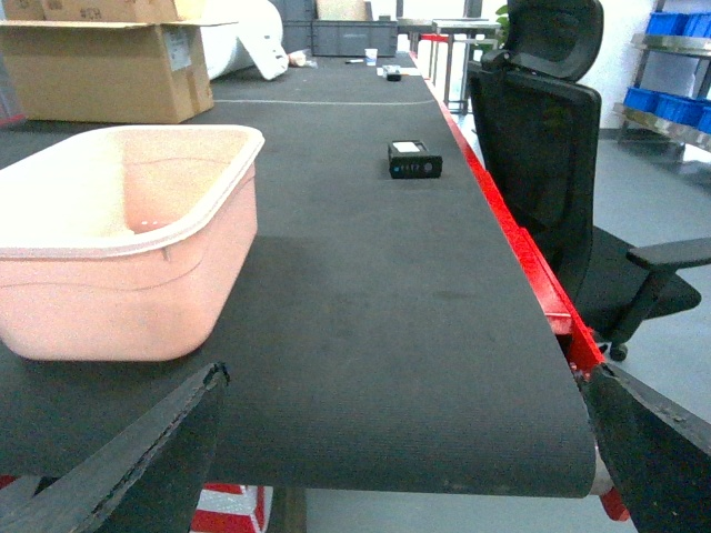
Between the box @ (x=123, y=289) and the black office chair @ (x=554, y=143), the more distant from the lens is the black office chair.
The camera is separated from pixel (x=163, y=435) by 7.7 cm.
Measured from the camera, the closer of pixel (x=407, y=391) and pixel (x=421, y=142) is pixel (x=407, y=391).
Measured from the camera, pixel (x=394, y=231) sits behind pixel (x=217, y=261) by 23.6 cm.
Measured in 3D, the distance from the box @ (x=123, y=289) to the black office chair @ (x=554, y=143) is 86.6 cm.
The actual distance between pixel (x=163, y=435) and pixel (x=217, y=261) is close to 36.9 cm.
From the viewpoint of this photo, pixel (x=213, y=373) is 9.7 cm away.
